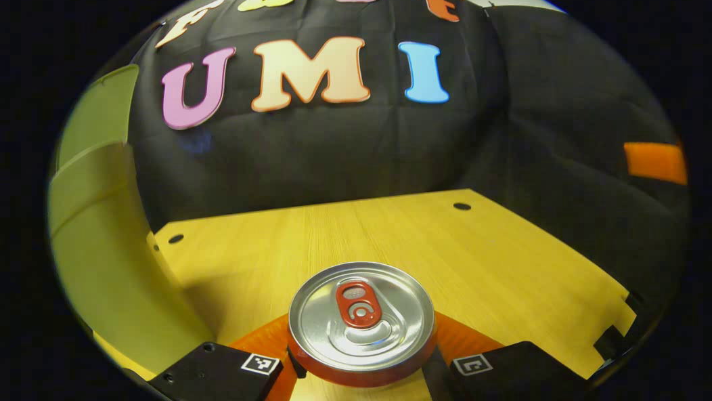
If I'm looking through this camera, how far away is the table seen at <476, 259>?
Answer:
about 13.3 inches
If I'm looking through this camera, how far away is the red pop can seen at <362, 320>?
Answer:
about 3.4 inches
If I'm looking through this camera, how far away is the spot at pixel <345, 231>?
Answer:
about 19.0 inches
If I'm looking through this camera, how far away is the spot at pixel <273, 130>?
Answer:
about 22.1 inches
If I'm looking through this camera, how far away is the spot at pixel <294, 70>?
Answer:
about 19.5 inches
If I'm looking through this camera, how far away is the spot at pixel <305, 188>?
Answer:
about 25.6 inches
